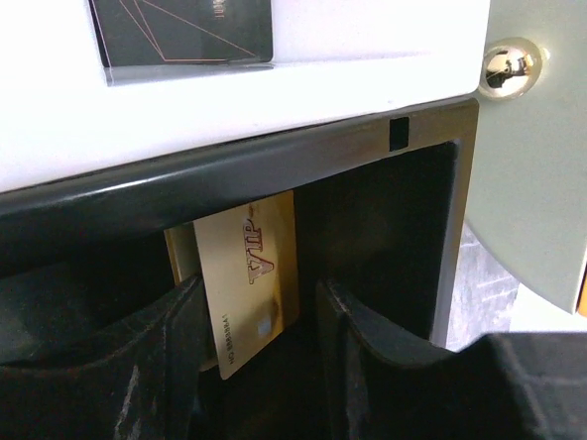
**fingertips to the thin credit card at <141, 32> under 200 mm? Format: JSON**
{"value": true}

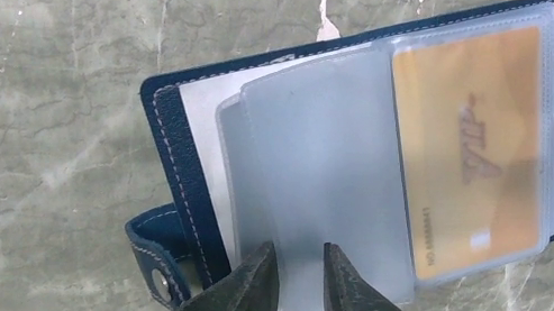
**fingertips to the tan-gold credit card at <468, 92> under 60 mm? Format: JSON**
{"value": false}

